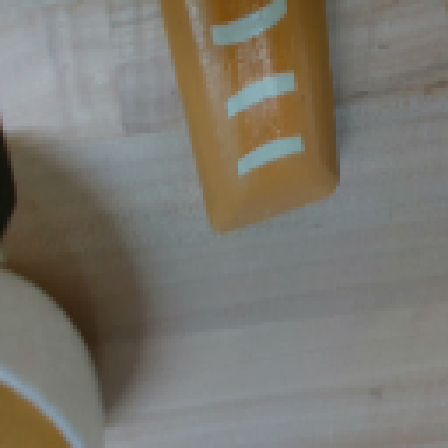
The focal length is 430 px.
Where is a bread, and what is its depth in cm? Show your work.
Pixel: (260, 106)
Opposite edges: (188, 116), (331, 100)
Span in the image = sqrt((331 - 188)^2 + (116 - 100)^2) = 144 px
Actual span: about 4.4 cm
Depth = focal length * actual span / span in the image = 430 * 4.4 / 144 = 13.1 cm
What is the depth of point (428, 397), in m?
0.205
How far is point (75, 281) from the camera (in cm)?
17.6
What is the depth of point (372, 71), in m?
0.145
